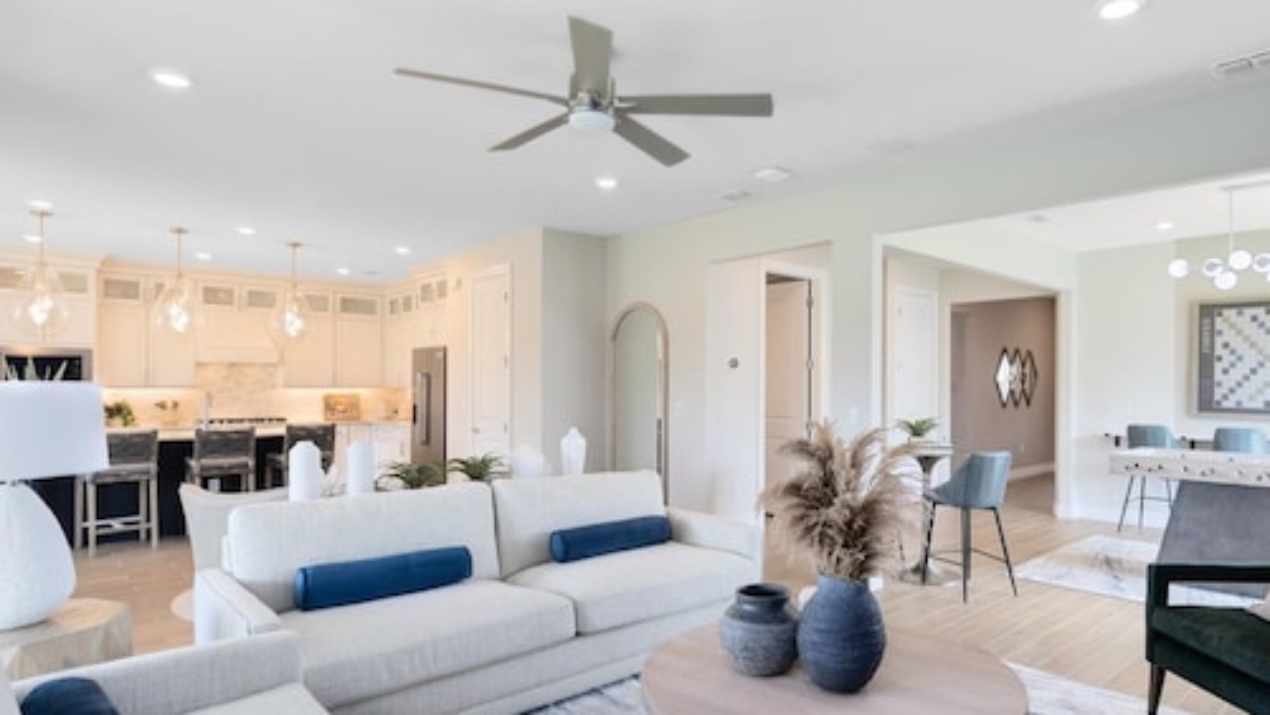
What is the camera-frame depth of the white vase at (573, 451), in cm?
442.2
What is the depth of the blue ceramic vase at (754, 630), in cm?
217.0
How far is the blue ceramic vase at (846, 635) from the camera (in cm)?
206.1
